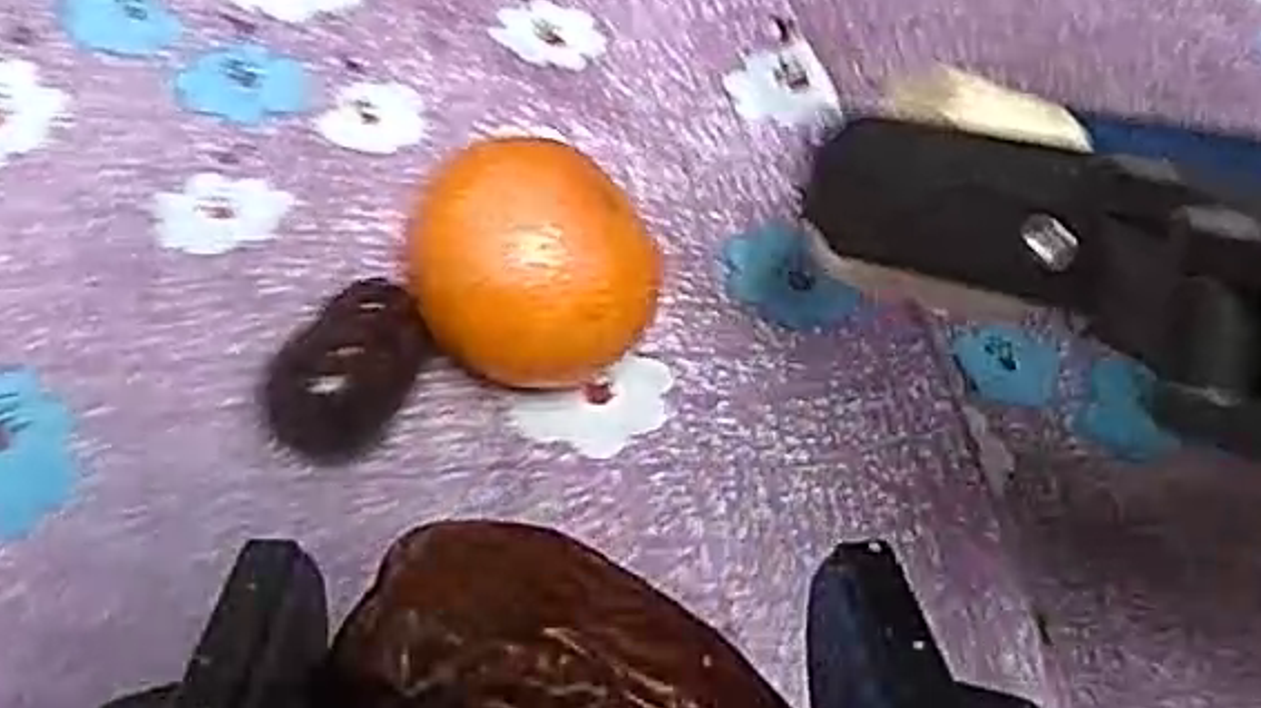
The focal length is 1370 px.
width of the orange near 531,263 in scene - 3.2 centimetres
